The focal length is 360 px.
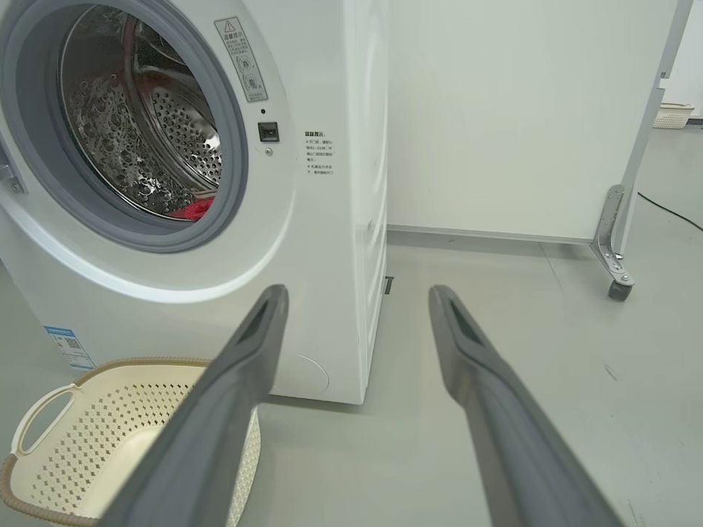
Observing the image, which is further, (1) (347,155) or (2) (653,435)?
(2) (653,435)

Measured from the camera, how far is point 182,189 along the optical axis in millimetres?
812

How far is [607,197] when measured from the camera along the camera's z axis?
2.923ft

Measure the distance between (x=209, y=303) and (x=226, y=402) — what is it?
47.9 centimetres

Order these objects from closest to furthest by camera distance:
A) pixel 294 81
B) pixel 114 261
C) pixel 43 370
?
1. pixel 294 81
2. pixel 114 261
3. pixel 43 370

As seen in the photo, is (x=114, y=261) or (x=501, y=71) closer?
(x=114, y=261)

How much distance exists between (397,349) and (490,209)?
0.476 m

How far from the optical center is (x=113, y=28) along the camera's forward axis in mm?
661

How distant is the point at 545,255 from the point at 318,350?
2.657ft

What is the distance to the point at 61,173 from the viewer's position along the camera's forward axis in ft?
1.614

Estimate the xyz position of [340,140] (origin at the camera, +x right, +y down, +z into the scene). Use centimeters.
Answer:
(-1.2, -12.6, 37.7)

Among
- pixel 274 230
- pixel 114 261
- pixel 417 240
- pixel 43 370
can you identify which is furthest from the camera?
pixel 417 240

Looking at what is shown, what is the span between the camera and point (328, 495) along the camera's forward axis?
1.590 feet

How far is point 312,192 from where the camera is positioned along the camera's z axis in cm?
40.7

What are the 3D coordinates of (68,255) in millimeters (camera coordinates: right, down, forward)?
(-429, -13, 530)

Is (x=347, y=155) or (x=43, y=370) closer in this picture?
(x=347, y=155)

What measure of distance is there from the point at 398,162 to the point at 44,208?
73.7 cm

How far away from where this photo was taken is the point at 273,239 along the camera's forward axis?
46.3 cm

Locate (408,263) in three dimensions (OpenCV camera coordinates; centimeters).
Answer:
(16.3, -0.1, 102.6)

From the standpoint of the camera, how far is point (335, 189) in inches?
15.84

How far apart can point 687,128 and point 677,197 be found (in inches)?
54.80

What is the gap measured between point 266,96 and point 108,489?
0.575 metres

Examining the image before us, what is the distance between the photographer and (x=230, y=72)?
377 millimetres
